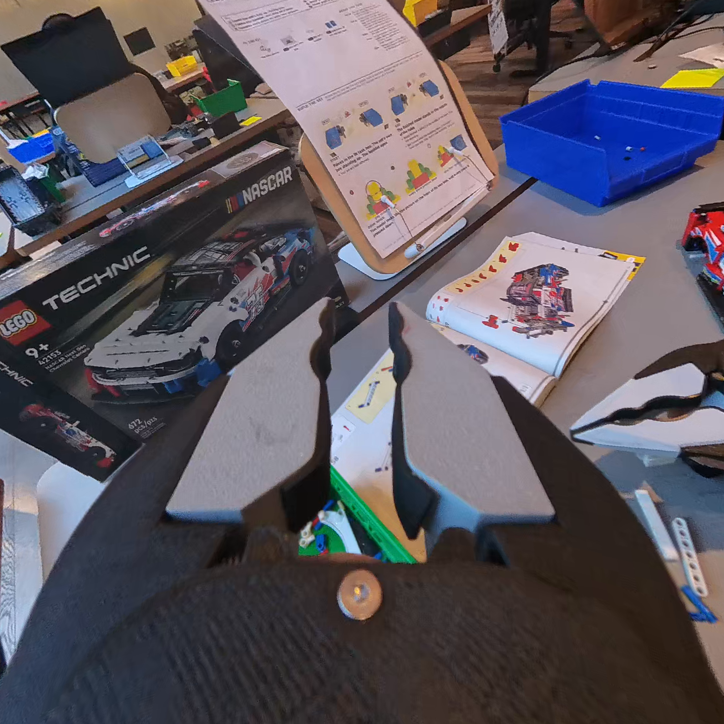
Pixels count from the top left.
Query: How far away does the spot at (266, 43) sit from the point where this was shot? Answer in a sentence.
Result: In camera coordinates, the spot at (266, 43) has a depth of 47.6 cm.
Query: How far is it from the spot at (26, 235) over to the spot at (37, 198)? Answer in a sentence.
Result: Between the spot at (26, 235) and the spot at (37, 198), the distance is 13.7 cm.
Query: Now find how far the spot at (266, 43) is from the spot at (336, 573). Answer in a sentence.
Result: Taking depth into account, the spot at (336, 573) and the spot at (266, 43) are 64.3 cm apart.
